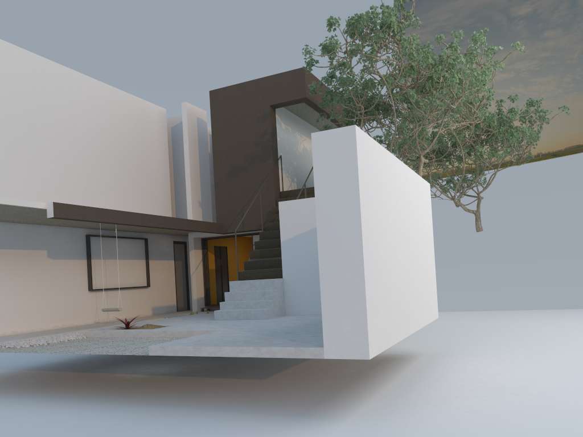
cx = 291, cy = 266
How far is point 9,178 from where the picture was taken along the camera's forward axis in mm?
9856

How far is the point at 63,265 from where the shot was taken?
35.7 ft

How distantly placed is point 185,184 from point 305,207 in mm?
6366

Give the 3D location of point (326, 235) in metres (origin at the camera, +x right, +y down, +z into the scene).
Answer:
(0.36, -0.32, 5.20)

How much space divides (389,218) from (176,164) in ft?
34.1

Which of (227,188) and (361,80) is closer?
(361,80)

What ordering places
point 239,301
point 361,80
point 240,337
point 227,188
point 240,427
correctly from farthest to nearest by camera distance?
point 227,188
point 361,80
point 239,301
point 240,337
point 240,427

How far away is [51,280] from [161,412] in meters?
6.02

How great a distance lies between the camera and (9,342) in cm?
838

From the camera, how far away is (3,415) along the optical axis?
624cm

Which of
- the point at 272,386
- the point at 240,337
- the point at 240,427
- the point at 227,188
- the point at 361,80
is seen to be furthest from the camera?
the point at 227,188

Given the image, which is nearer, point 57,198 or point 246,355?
point 246,355

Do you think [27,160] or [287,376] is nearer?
[287,376]

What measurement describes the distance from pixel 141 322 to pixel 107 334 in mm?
2369

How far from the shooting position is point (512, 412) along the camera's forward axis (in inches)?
202

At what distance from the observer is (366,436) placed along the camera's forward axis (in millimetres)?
4625

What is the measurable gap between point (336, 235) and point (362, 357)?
125cm

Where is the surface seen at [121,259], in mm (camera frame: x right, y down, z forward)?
(-4196, -168, 12411)

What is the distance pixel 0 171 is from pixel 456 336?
9.88m

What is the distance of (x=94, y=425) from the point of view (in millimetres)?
5514

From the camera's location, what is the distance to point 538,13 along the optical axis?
64.7ft

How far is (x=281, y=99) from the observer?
1228 centimetres

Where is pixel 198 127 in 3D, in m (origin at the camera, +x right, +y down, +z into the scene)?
(-2.65, -3.94, 14.33)
